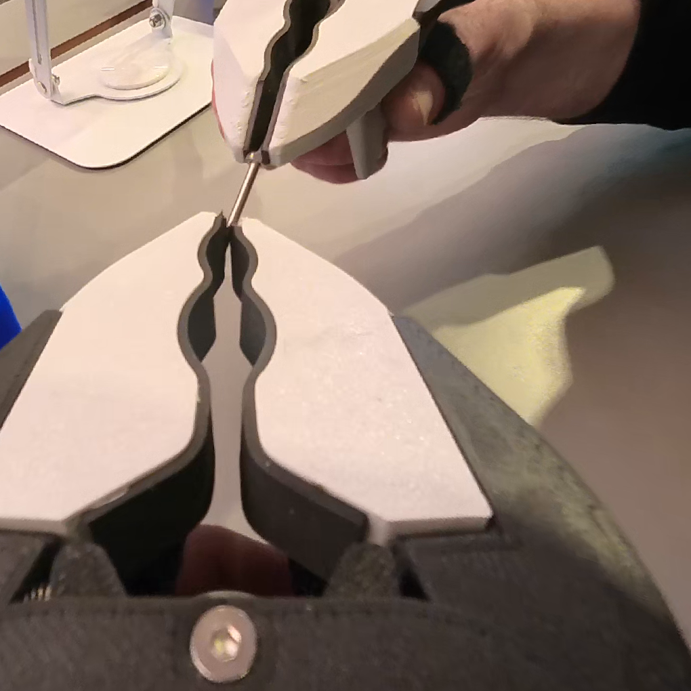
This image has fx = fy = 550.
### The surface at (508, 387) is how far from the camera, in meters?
0.279 meters, roughly.

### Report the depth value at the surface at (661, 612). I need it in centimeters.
Roughly 6.8 centimeters from the viewpoint.

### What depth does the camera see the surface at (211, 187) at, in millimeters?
The camera is 348 millimeters from the surface at (211, 187).

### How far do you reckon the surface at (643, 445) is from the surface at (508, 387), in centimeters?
That's roughly 5.4 centimeters.

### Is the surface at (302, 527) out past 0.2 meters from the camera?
no

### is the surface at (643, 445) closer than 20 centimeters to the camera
no

